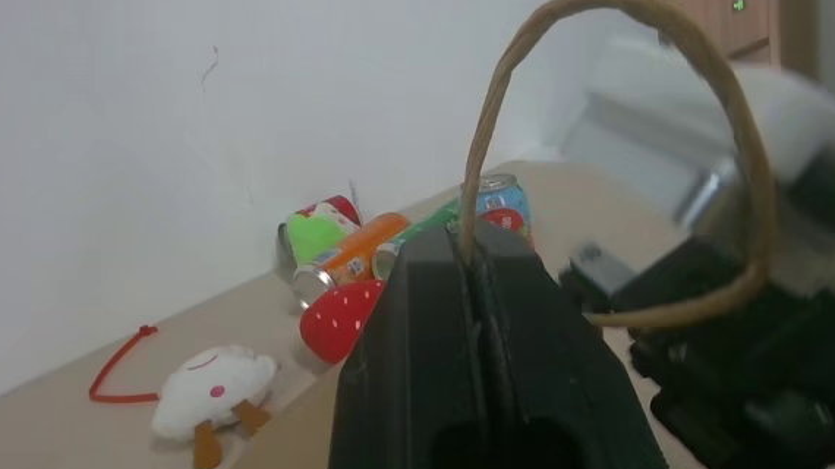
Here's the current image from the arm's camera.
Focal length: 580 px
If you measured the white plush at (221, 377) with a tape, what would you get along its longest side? around 9.0 cm
